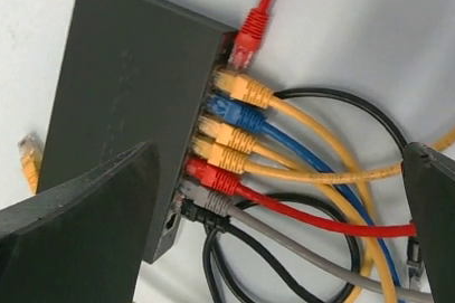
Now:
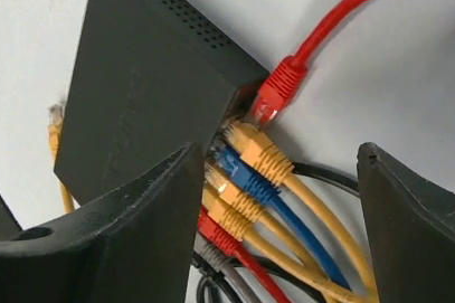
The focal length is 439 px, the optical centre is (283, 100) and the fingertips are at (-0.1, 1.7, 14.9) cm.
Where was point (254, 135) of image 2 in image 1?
[238, 74]
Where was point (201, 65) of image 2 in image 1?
[189, 26]
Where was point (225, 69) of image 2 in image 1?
[208, 24]
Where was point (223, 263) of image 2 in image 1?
[227, 204]
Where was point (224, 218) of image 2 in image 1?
[223, 158]
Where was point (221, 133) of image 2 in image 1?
[212, 80]
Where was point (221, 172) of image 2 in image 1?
[215, 118]
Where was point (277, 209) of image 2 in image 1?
[268, 131]
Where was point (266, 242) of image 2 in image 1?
[263, 166]
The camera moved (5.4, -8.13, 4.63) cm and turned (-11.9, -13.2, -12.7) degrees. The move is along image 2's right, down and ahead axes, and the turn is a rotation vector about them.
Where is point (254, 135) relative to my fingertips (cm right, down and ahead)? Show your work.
Same point in image 1: (238, 74)
Lens distortion: small
With the camera's turn undone = (238, 74) rotated by (11.9, 13.2, 12.7) degrees = (357, -18)
Parallax in y = -18 − 135 = -153 px
Pixels from centre = -18 − 100 = -118 px
Depth = (focal length × move down − pixels from centre × move ahead) / parallax = (439 × (-8.13) − (-118) × 4.63) / (-153) = (-3569.07 − (-546.34)) / (-153) = -3022.73 / (-153) = 19.8 cm
Right of the camera = (x − centre x) × depth / focal length = (254 − 283) × 19.8 / 439 = -1.3 cm
Down from the camera = (y − centre y) × depth / focal length = (135 − 100) × 19.8 / 439 = 1.6 cm
Offset = (right, down, depth) − fingertips = (-1.3, 1.6, 19.8) − (-0.1, 1.7, 14.9) = (-1.2, -0.1, 4.9) cm
Would the fingertips close on that exact spot? no
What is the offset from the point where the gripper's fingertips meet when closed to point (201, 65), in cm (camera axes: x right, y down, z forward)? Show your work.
Same point in image 1: (189, 26)
Lens distortion: small
With the camera's turn undone = (189, 26) rotated by (11.9, 13.2, 12.7) degrees = (318, -79)
Parallax in y = -79 − 65 = -144 px
Pixels from centre = -79 − 100 = -179 px
Depth = (focal length × move down − pixels from centre × move ahead) / parallax = (439 × (-8.13) − (-179) × 4.63) / (-144) = (-3569.07 − (-828.77)) / (-144) = -2740.3 / (-144) = 19.0 cm
Right of the camera = (x − centre x) × depth / focal length = (201 − 283) × 19.0 / 439 = -3.5 cm
Down from the camera = (y − centre y) × depth / focal length = (65 − 100) × 19.0 / 439 = -1.5 cm
Offset = (right, down, depth) − fingertips = (-3.5, -1.5, 19.0) − (-0.1, 1.7, 14.9) = (-3.4, -3.2, 4.1) cm
Would the fingertips close on that exact spot? no
